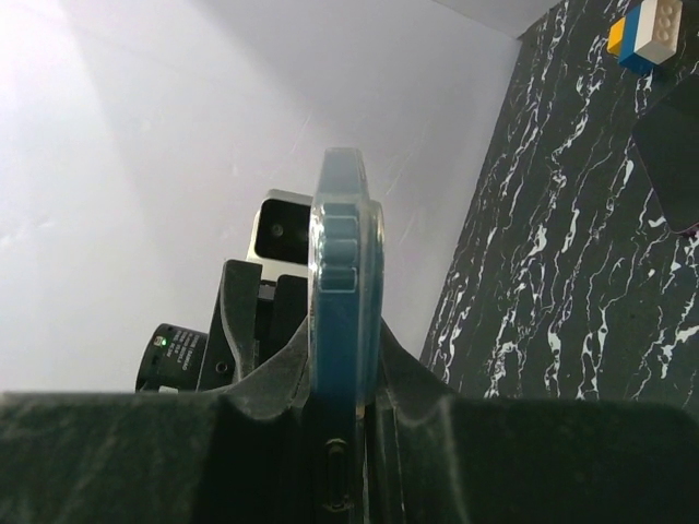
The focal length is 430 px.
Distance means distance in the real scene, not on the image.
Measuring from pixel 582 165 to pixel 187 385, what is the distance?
48.2 cm

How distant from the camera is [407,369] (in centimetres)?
9.4

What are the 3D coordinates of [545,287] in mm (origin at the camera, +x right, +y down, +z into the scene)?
(226, 25, 494)

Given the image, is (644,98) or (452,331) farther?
(452,331)

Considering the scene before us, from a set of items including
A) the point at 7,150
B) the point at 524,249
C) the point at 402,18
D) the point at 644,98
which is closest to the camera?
the point at 644,98

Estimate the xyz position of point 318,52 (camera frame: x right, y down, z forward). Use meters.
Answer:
(-0.056, -0.379, 0.755)

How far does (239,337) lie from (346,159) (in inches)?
4.78

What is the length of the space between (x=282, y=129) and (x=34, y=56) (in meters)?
0.40

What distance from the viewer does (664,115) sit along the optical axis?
0.39 meters

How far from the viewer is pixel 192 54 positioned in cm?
71.7

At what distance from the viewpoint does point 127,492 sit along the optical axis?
0.03 metres

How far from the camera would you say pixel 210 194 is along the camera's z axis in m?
0.73

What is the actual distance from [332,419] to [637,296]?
0.39 meters

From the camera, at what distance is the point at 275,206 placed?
269 mm

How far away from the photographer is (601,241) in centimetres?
43.2

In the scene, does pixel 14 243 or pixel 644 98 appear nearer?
pixel 644 98

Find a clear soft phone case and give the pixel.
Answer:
[347,180]

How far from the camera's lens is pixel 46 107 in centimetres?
68.0
